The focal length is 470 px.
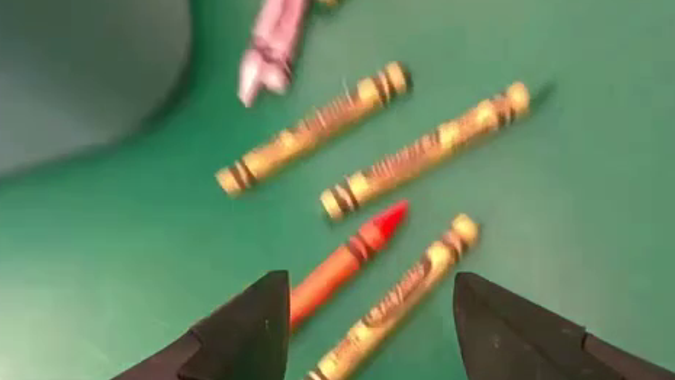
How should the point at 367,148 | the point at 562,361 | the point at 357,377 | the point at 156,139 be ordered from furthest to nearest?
the point at 156,139, the point at 367,148, the point at 357,377, the point at 562,361

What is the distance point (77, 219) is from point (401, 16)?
0.503ft

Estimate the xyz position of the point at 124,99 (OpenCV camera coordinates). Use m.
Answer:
(-0.078, -0.033, 0.170)

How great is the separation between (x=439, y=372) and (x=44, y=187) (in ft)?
0.577

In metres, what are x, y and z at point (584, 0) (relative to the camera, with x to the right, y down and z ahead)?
(0.088, -0.068, 0.171)

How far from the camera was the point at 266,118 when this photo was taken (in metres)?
0.185

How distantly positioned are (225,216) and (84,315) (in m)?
0.066

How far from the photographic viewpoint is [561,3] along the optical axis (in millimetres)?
173

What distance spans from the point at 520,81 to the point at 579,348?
11.9 centimetres

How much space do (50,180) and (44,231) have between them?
2.2cm

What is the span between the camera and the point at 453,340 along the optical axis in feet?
0.472

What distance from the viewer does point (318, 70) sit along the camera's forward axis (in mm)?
186

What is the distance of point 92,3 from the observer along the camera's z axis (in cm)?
13.9

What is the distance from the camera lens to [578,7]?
171 mm

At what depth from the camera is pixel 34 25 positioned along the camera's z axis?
12.7 cm

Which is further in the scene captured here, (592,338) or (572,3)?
(572,3)

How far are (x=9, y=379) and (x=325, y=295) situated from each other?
0.129 metres

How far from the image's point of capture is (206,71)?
0.650 ft

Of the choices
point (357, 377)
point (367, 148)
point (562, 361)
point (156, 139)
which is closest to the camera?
point (562, 361)

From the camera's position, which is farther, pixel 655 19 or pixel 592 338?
pixel 655 19

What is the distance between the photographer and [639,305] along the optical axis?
13.6cm

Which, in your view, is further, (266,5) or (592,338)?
(266,5)

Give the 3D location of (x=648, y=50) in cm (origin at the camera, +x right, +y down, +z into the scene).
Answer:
(10.4, -4.7, 16.0)
